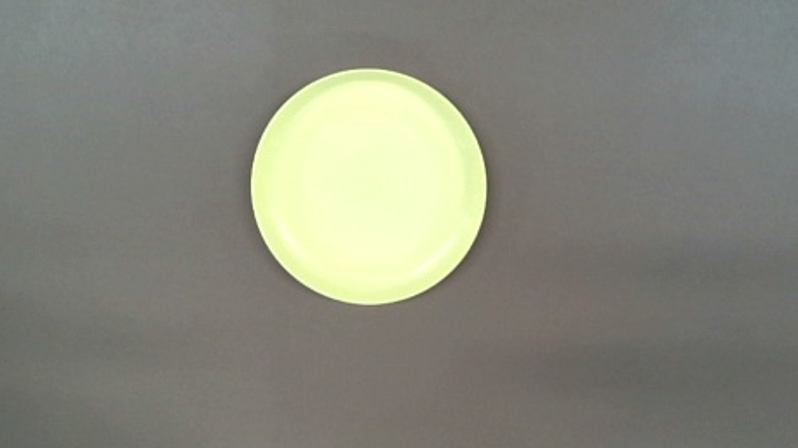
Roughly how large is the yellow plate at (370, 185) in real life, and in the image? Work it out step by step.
Physical size ≈ 18.4 cm
Edge pixels: (368, 70), (368, 304)
Size in pixels = 304 - 70 = 234 px
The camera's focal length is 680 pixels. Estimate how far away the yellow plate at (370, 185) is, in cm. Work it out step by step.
Depth = focal length · physical size / size in pixels = 680 · 18.4 / 234 = 53.5 cm
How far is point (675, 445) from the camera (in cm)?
59.5
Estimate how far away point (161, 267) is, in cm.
56.3
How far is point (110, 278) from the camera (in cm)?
56.6
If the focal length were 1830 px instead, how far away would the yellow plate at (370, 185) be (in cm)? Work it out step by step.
Depth = focal length · physical size / size in pixels = 1830 · 18.4 / 234 = 143.9 cm
